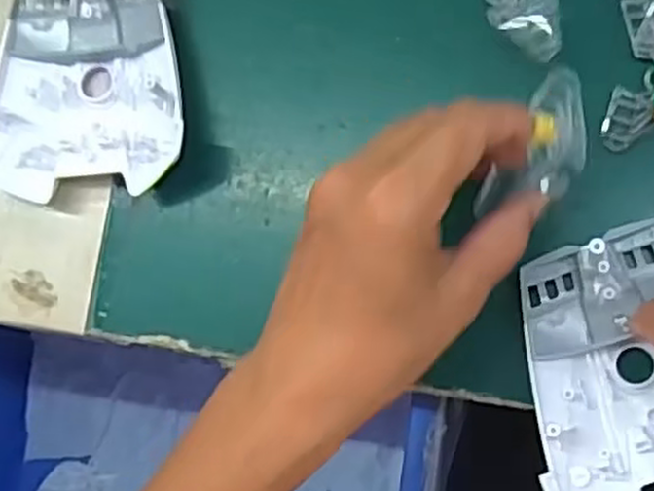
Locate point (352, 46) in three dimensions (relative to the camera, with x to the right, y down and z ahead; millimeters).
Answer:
(13, -92, 364)

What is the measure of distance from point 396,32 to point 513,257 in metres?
0.132

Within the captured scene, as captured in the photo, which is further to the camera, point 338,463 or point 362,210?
point 338,463

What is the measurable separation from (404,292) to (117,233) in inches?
7.17

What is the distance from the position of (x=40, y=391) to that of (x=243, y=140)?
1.764ft

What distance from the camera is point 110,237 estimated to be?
15.11 inches

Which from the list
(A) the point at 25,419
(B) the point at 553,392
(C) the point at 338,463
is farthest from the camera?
(A) the point at 25,419

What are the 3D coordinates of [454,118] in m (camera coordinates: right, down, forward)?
(0.043, -0.043, 0.257)

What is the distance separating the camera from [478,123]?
257 mm

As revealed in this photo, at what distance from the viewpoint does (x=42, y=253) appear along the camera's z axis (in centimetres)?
39.2

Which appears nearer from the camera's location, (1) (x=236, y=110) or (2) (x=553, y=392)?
(2) (x=553, y=392)

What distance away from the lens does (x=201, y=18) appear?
389mm

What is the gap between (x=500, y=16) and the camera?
1.095ft

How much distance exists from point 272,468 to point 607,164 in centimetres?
19.3

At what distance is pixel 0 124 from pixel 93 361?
1.486 ft

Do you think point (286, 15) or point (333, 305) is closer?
point (333, 305)

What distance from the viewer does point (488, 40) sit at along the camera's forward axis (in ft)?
1.101

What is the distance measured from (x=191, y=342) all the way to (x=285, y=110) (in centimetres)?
11.7

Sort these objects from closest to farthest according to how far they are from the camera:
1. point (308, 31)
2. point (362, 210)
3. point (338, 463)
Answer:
point (362, 210)
point (308, 31)
point (338, 463)

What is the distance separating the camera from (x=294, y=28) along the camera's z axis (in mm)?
376

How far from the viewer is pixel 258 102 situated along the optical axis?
37.7cm

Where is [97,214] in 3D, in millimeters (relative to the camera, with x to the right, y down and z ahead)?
(-107, -14, 385)

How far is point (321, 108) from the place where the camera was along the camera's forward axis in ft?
1.201
